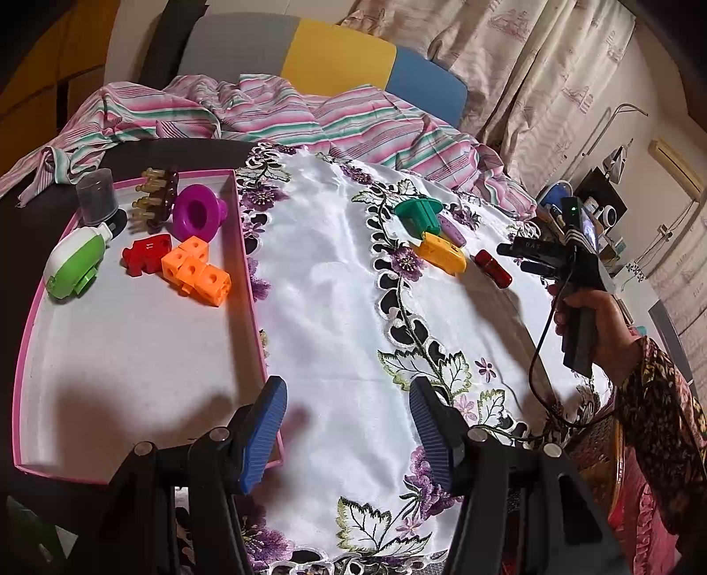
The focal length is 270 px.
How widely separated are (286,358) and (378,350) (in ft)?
0.26

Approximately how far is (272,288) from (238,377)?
85 millimetres

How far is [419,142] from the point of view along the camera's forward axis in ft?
2.09

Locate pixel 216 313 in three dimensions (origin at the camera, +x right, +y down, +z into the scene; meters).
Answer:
(-0.098, 0.004, 0.187)

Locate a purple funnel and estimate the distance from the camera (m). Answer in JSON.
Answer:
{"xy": [199, 212], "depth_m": 0.210}

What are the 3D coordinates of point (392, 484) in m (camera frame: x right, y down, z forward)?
(0.031, 0.120, 0.157)

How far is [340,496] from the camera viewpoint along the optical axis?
142 mm

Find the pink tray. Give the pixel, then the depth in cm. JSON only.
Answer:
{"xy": [199, 354], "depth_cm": 16.5}

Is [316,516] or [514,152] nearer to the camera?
[316,516]

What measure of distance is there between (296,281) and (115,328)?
16.0 cm

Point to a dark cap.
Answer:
(117, 223)

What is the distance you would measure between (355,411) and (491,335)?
20.3cm

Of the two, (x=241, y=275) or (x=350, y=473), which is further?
(x=241, y=275)

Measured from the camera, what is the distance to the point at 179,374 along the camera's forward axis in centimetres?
15.1

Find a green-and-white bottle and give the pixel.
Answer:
[75,266]

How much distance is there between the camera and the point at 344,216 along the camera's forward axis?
0.33 meters

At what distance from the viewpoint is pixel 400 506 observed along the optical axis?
0.495 ft

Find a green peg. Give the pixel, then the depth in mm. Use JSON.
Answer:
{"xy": [420, 212], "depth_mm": 353}

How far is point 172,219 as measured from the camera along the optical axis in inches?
8.17

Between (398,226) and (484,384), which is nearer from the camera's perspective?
(484,384)

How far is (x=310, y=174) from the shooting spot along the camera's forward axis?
37.2 cm

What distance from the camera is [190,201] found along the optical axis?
0.20 metres

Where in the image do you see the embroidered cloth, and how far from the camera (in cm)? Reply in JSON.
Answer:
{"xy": [336, 310], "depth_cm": 23.4}
